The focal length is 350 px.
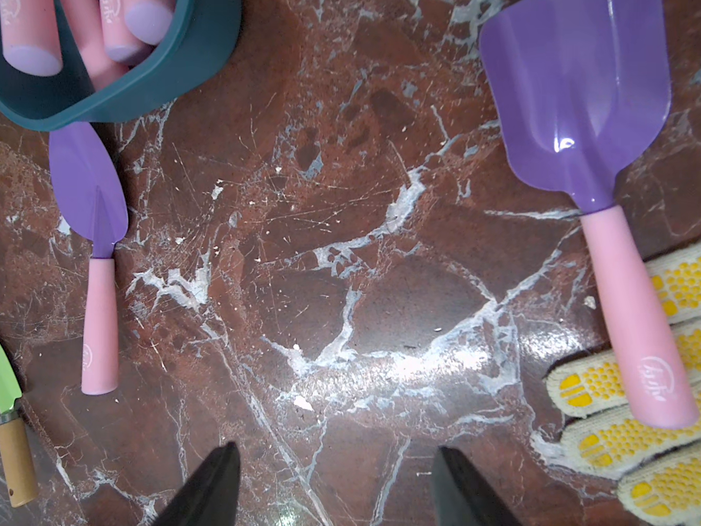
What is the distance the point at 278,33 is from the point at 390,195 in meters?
0.115

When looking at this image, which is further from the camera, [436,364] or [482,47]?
[436,364]

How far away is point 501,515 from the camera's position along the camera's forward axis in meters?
0.070

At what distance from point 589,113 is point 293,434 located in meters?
0.273

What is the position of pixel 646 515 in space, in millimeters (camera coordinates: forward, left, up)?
(215, -172, -137)

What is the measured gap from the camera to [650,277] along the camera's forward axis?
0.179 m

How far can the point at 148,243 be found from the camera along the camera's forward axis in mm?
274

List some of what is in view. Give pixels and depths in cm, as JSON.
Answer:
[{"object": "unreadable white script logo", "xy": [657, 375], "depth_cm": 17.4}]

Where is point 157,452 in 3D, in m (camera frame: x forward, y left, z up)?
(0.326, 0.183, -0.167)

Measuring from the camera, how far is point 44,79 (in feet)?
0.737

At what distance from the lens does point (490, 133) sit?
197 millimetres

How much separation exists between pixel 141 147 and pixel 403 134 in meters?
0.193

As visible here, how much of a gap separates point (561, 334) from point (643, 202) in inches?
3.04

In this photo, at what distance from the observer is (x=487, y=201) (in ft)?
0.674

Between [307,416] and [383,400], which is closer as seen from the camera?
[383,400]

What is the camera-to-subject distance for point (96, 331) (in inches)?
10.69

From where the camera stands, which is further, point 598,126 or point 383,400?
point 383,400

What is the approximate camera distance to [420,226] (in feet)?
0.716
